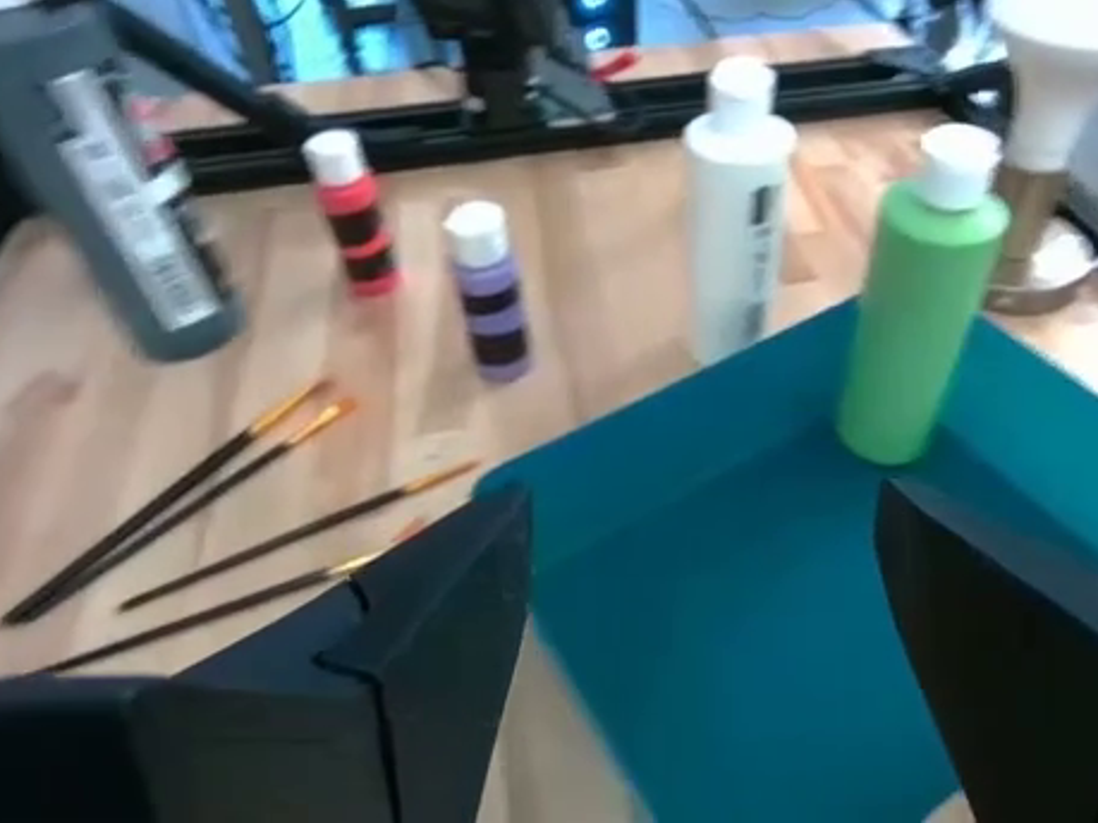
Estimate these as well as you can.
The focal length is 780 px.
Query: If the robot kept only the left half of the image, would the white bottle at (740, 139) still be visible?
Result: no
Query: In a horizontally mirrored copy of this shot, the green bottle at (943, 216) sits on which side of the white bottle at (740, 139), right or left?
Result: left
